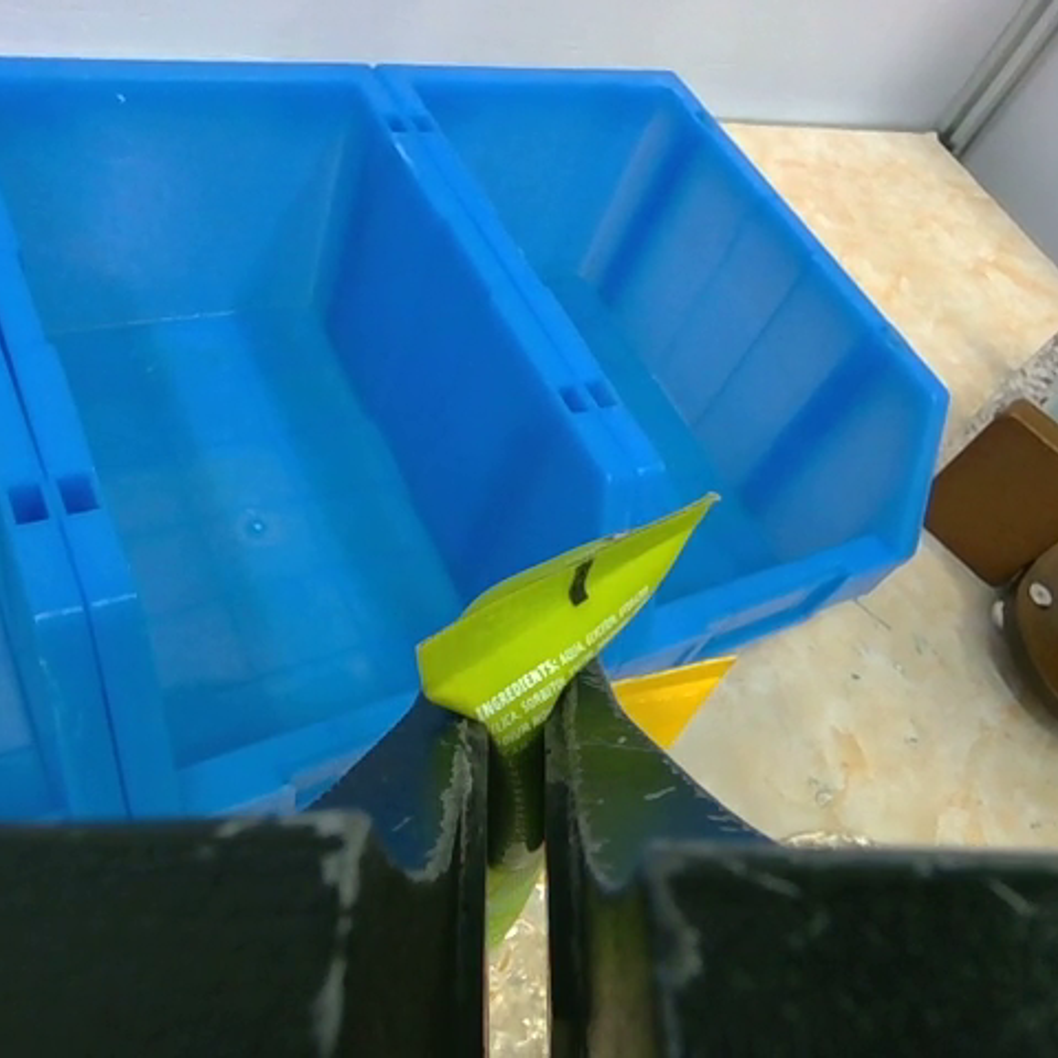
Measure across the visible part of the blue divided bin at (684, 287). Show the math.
True size ~ 24.5 cm
Edges: (601, 74), (811, 612)
Apparent size = sqrt((811 - 601)**2 + (612 - 74)**2) = 578 px
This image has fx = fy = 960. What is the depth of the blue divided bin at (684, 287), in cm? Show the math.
Depth = focal length * true size / apparent size = 960 * 24.5 / 578 = 40.7 cm
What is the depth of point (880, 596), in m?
0.443
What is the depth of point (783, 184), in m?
0.644
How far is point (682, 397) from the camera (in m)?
0.462
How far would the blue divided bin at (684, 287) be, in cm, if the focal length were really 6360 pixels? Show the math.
Depth = focal length * true size / apparent size = 6360 * 24.5 / 578 = 269.6 cm
